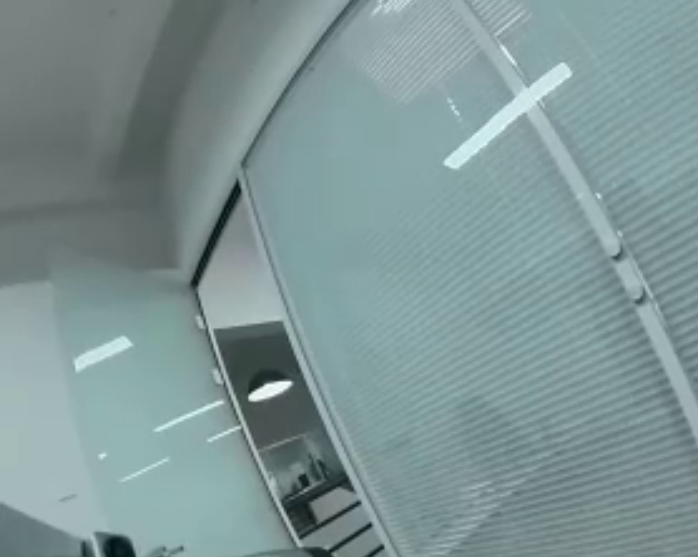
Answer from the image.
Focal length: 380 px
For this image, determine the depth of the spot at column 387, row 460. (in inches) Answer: roughly 48.3 in
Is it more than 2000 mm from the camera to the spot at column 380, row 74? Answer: no
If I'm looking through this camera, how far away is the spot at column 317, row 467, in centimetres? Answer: roughly 420.4 cm
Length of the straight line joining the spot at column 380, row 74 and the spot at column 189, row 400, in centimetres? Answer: roughly 191.8 cm
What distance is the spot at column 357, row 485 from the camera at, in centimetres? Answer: roughly 135.1 cm
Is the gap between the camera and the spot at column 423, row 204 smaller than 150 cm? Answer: yes
